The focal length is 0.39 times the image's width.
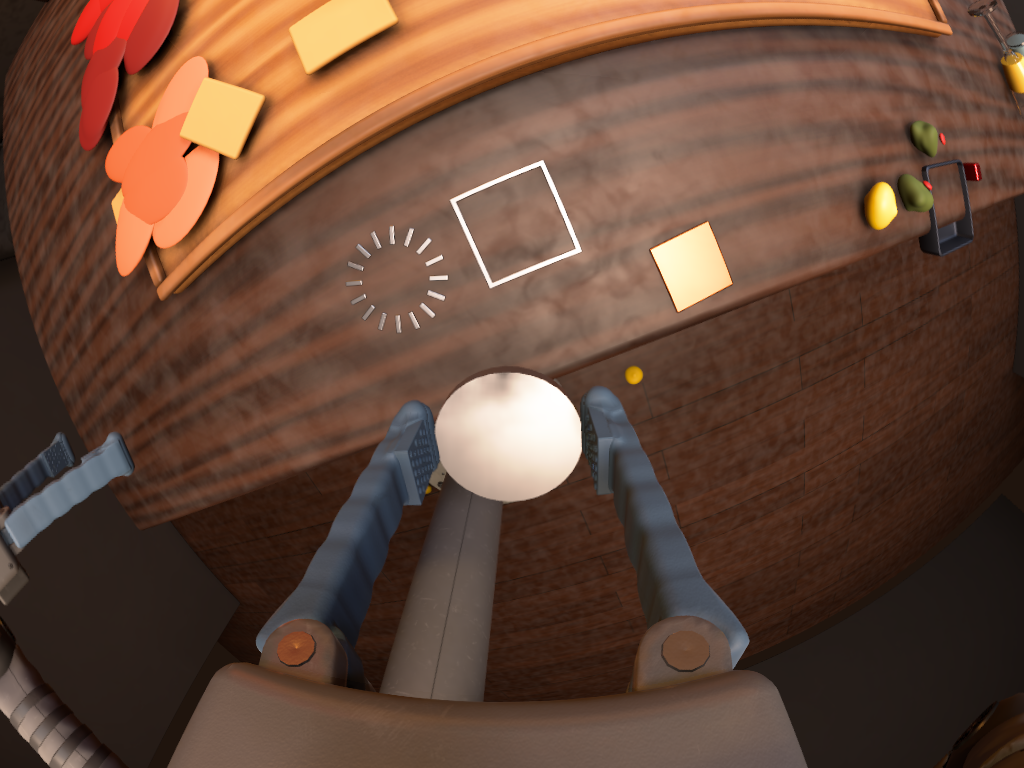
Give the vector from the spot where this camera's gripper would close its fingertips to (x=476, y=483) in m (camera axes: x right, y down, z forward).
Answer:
(-0.015, 0.027, 0.007)

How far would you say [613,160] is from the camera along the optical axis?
29.6cm

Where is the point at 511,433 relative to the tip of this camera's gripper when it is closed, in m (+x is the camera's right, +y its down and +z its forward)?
(0.002, 0.002, -0.003)

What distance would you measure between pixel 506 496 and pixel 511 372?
6.3cm

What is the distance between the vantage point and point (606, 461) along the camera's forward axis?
0.14 metres

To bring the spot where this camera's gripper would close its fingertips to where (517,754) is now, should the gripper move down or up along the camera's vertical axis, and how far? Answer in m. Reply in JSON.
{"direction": "down", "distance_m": 0.029}

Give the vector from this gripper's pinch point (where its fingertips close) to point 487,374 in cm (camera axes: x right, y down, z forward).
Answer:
(-0.8, -2.4, -1.3)

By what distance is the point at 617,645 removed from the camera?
1688 mm

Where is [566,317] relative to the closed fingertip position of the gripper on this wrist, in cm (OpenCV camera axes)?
(5.1, -8.0, 17.5)

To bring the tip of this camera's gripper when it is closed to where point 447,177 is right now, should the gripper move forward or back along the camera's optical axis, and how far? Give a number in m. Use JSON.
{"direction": "forward", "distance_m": 0.132}

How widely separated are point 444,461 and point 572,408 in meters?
0.06

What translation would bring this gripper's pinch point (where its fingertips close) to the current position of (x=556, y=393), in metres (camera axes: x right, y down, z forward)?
(0.020, -0.016, -0.011)

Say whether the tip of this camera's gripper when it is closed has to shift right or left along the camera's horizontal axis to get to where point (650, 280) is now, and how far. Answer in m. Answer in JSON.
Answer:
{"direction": "right", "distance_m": 0.126}

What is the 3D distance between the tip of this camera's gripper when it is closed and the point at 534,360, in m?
0.20

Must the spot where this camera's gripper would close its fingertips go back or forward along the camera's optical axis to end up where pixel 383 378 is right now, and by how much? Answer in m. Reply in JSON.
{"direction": "forward", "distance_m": 0.205}

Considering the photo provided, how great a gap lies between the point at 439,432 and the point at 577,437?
61 millimetres

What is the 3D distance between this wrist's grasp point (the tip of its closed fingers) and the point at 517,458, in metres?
0.01

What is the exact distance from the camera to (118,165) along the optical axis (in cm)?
23.4

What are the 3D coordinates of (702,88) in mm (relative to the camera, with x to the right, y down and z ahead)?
(173, -269, 262)

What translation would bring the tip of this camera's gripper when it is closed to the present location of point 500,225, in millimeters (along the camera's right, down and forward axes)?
(-8, -156, 147)
